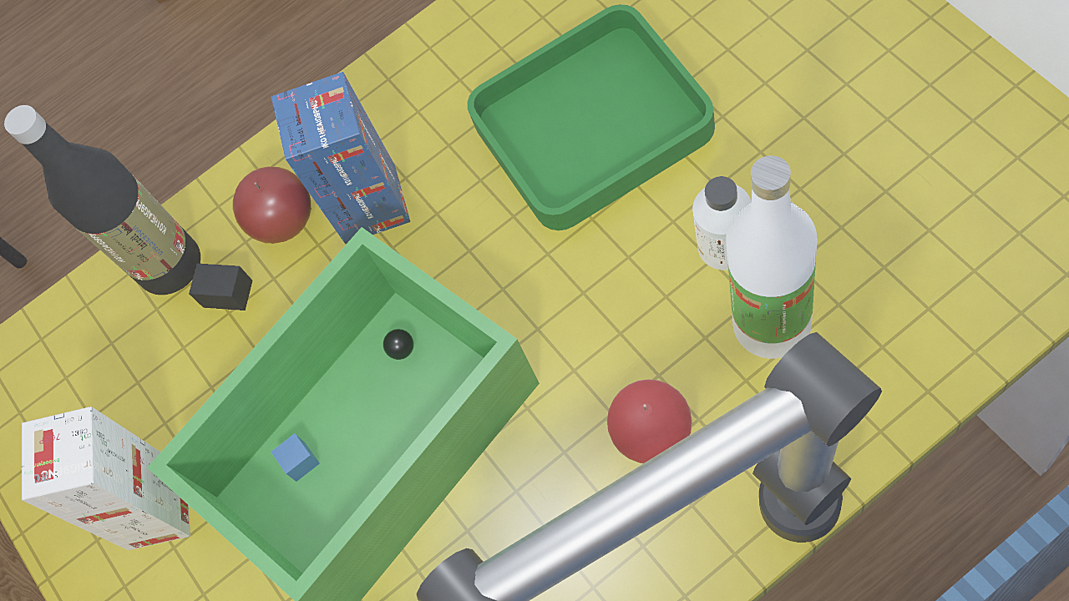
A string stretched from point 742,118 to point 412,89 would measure 1.2 feet.
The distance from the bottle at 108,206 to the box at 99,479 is 0.9 feet.
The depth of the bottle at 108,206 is 4.0 feet.
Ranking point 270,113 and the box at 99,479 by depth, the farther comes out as point 270,113.
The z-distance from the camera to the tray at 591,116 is 4.5 feet.
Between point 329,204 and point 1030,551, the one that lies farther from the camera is point 329,204.
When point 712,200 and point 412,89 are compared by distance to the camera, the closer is point 712,200.
